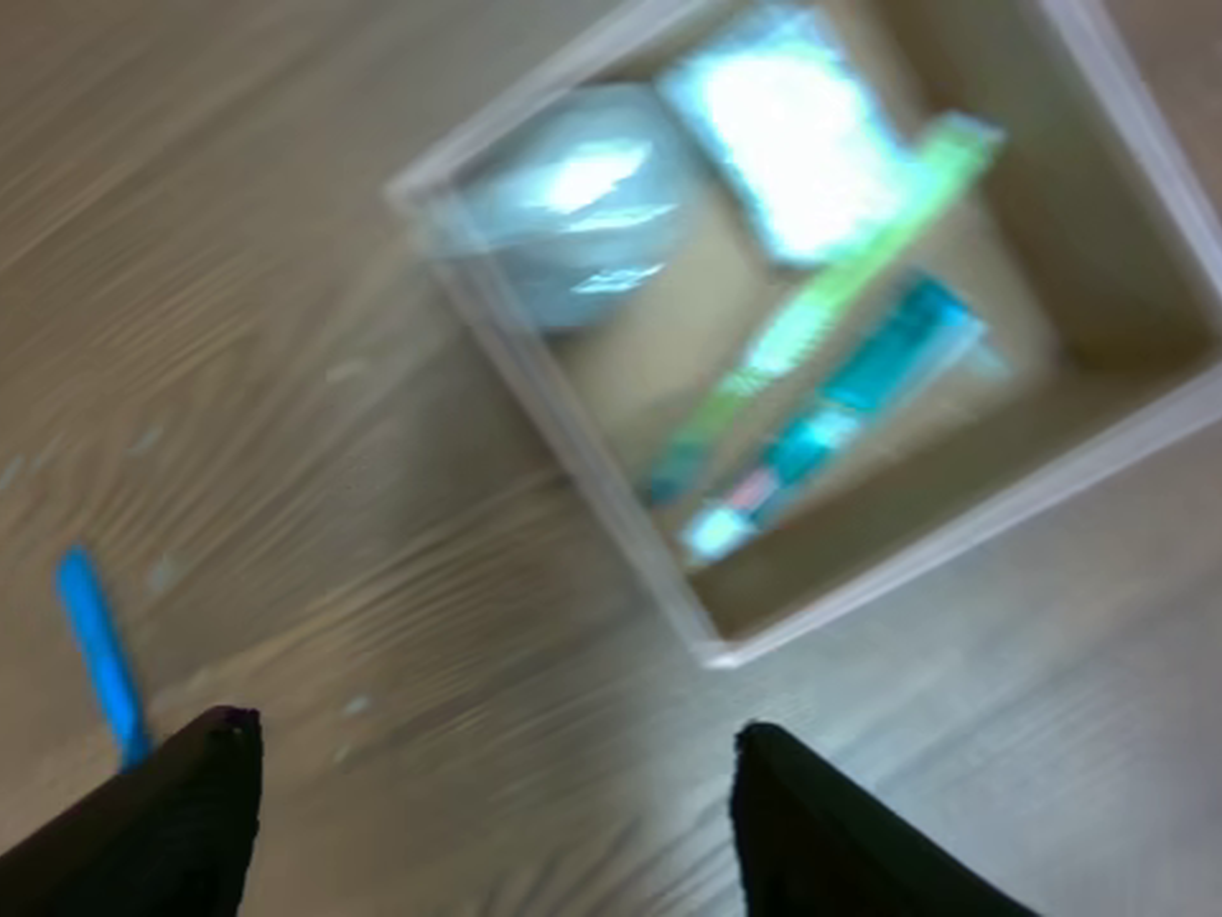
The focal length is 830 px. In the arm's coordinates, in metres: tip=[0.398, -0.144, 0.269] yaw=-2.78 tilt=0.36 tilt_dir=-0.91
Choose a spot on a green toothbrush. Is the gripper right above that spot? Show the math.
Green toothbrush: at (961, 141)
Where the gripper would land: (558, 466)
Offset right in the image ≈ 0.149 m
Offset up in the image ≈ 0.130 m
Image right, in the arm's axes = (cos(yaw), sin(yaw)) = (cos(-2.78), sin(-2.78)) = (-0.935, -0.354)
Image up, in the arm's axes = (-sin(yaw), cos(yaw)) = (0.354, -0.935)
Move = offset right * image right + offset up * image up = 0.149 * (-0.935, -0.354) + 0.130 * (0.354, -0.935) = (-0.093, -0.174) m
New position = tip + move = (0.398, -0.144) + (-0.093, -0.174) = (0.305, -0.318) m
Distance to move = sqrt((-0.093)^2 + (-0.174)^2) = 0.197 m
Lined up (within 0.02 m)? 0.197 >= 0.02, so no
